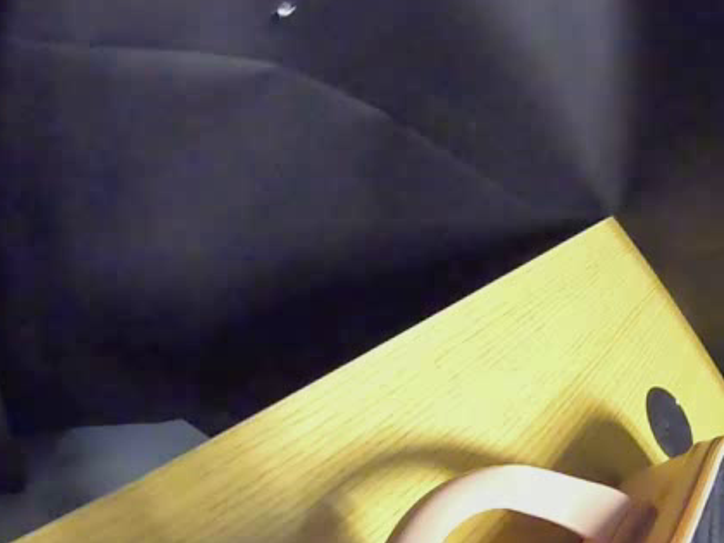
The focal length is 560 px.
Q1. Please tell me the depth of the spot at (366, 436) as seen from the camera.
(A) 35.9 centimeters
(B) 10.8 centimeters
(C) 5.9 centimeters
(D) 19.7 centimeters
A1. D

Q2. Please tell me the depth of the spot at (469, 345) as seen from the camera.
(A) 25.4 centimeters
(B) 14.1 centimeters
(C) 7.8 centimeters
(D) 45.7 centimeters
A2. A

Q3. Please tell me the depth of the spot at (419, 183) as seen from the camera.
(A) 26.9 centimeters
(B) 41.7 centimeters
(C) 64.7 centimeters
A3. B

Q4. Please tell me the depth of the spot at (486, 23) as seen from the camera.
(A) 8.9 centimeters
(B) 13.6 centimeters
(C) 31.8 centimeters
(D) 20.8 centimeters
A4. C

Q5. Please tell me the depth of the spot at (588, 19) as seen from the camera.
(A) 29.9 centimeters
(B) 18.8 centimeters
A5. A

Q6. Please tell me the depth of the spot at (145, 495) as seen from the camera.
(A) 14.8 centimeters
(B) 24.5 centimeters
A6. A

